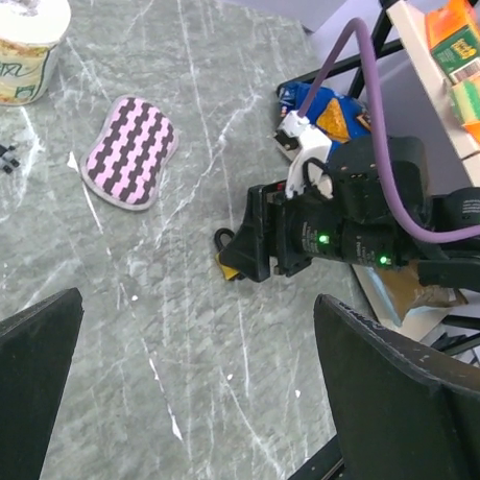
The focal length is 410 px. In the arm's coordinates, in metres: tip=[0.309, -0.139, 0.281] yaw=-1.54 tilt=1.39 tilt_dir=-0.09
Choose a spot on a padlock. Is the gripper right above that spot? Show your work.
Padlock: pixel (228, 270)
Where the gripper would land: (35, 388)
Gap right in the picture ≈ 0.192 m
Gap up in the picture ≈ 0.155 m
Picture right, in the arm's axes = (cos(yaw), sin(yaw)) = (cos(-1.54), sin(-1.54)) = (0.031, -1.000)
Picture up, in the arm's axes = (-sin(yaw), cos(yaw)) = (1.000, 0.031)
Move = gap right · picture right + gap up · picture up = 0.192 · (0.031, -1.000) + 0.155 · (1.000, 0.031) = (0.161, -0.187) m
Target = tip + move = (0.309, -0.139) + (0.161, -0.187) = (0.470, -0.326) m
Distance to move = √(0.161² + (-0.187)²) = 0.247 m
Lined up (within 0.02 m)? 0.247 ≥ 0.02, so no
